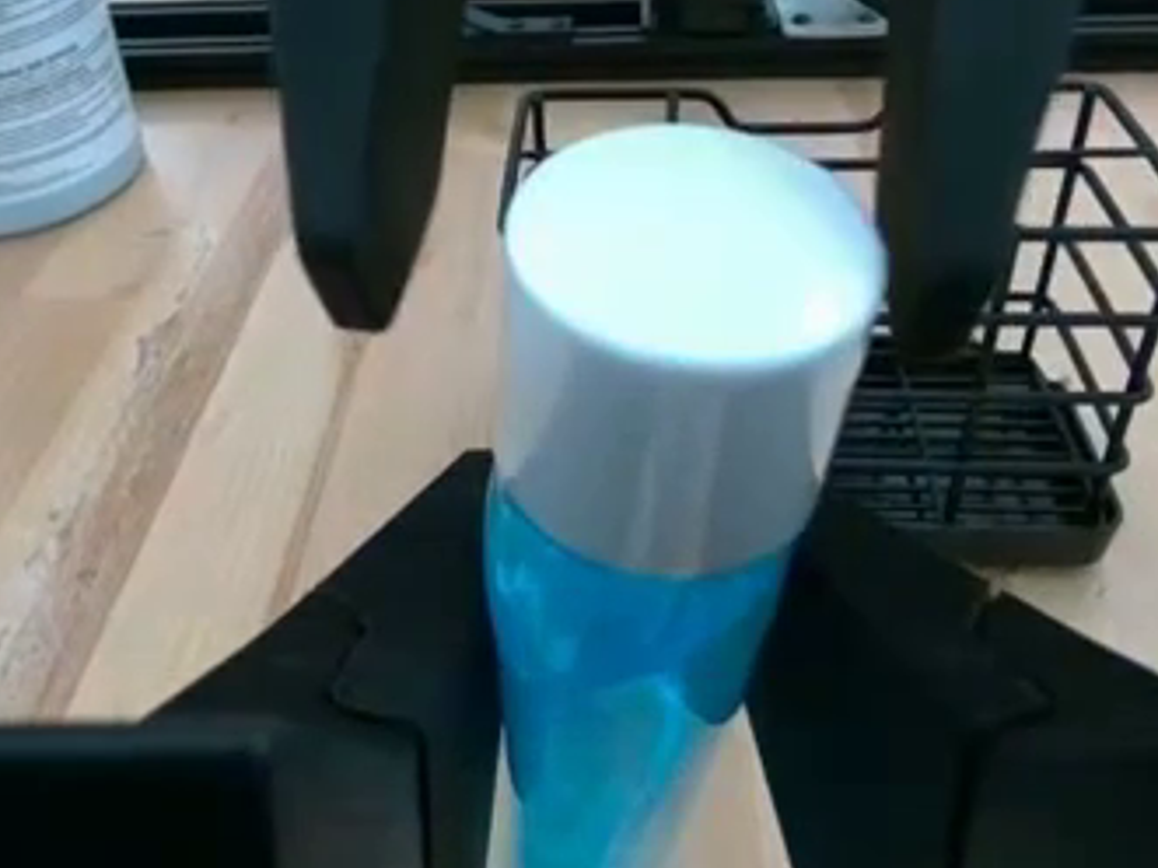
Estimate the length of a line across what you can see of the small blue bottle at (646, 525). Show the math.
Actual span ≈ 2.0 cm
Opposite edges: (487, 516), (794, 535)
Span in the image = sqrt((794 - 487)^2 + (535 - 516)^2) = 308 px
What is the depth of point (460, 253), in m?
0.43
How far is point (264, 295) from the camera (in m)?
0.41
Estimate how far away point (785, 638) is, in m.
0.09
